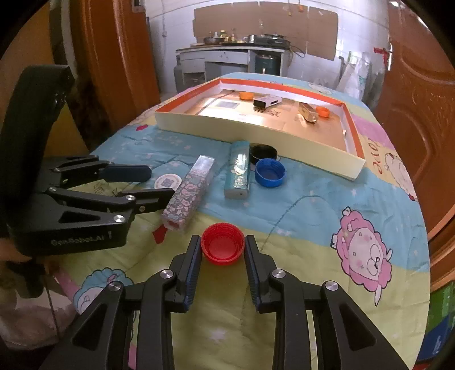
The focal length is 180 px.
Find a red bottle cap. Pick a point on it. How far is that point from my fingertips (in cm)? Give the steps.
Where the fingertips would meet: at (225, 243), depth ~ 12.9 cm
Red bottle cap: at (222, 247), depth ~ 12.0 cm
Forward = object depth - fingertip depth = 12.0 - 12.9 = -0.9 cm
Right of the fingertips ~ -0.2 cm
Down from the fingertips ~ 0.0 cm
Distance = sqrt(forward**2 + right**2 + down**2) = sqrt((-0.9)**2 + (-0.2)**2 + 0.0**2) = 0.9 cm
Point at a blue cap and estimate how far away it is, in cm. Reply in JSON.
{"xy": [269, 172], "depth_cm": 17.4}
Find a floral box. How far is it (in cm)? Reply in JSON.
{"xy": [188, 191], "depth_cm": 14.8}
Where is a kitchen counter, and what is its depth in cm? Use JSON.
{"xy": [227, 60], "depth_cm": 138.3}
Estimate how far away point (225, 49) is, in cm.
131.1
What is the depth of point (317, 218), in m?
0.142
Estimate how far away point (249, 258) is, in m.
0.092
